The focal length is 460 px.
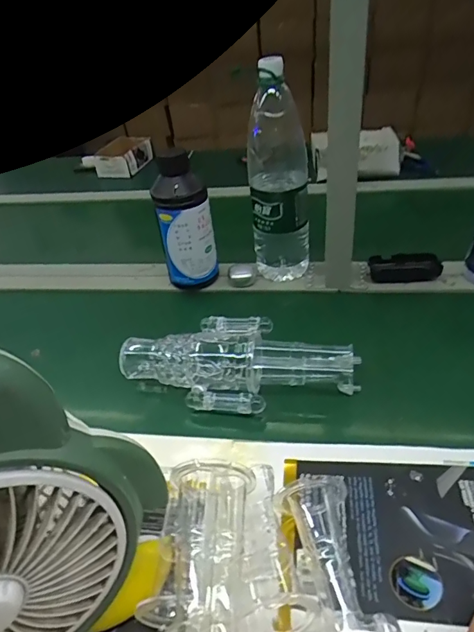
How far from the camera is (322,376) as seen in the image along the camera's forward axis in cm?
56.4

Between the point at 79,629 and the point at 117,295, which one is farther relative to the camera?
the point at 117,295

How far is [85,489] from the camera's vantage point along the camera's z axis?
310mm

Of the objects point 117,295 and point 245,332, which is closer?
point 245,332

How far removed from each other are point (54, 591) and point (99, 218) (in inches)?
84.98

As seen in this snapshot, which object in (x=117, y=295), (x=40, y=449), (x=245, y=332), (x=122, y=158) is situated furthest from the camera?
(x=122, y=158)

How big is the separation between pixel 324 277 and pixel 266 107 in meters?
0.274

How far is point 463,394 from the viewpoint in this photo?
1.254 metres

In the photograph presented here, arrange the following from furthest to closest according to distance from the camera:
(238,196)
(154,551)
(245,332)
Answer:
(238,196) → (245,332) → (154,551)

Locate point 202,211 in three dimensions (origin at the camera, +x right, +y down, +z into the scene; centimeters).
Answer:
(-5.3, -16.2, 70.6)

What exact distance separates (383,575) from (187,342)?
0.330 meters

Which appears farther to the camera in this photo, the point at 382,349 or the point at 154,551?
the point at 382,349

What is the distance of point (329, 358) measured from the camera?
0.580 meters

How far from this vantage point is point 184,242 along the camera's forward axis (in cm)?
71.9

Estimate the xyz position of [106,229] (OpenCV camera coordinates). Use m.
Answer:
(-0.664, -0.439, 2.318)

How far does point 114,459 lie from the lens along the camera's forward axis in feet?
1.089

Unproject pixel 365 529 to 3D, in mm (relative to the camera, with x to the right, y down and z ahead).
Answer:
(120, 199, 426)

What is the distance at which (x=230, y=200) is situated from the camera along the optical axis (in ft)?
3.105

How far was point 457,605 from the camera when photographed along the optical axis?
0.368m

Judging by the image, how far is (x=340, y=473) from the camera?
0.474m

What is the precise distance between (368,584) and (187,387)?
0.956 ft

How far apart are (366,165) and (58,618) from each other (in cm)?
110.1

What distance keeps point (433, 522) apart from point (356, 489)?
73 millimetres
